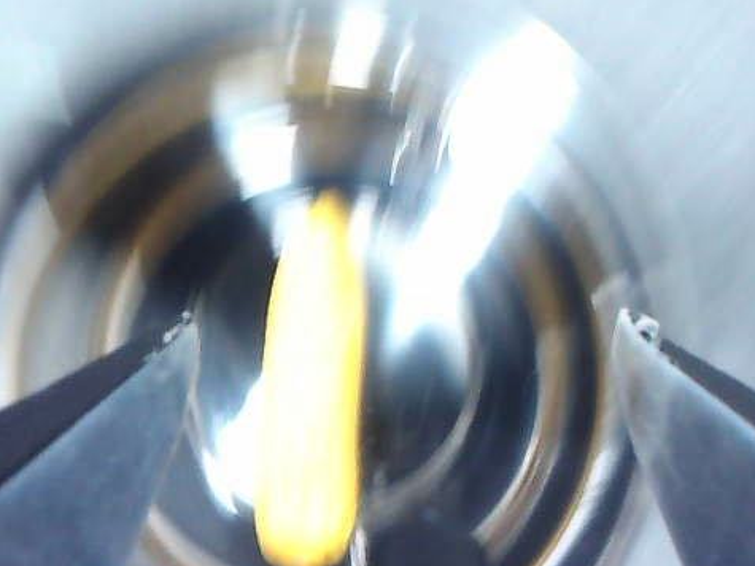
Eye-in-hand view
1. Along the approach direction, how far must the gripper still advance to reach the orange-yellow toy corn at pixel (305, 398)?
11.0 cm.
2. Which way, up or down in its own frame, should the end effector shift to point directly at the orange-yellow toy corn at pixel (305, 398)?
Down.
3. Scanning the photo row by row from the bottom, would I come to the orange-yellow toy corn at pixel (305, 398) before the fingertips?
Yes.
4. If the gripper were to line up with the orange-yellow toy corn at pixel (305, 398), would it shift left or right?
Left.
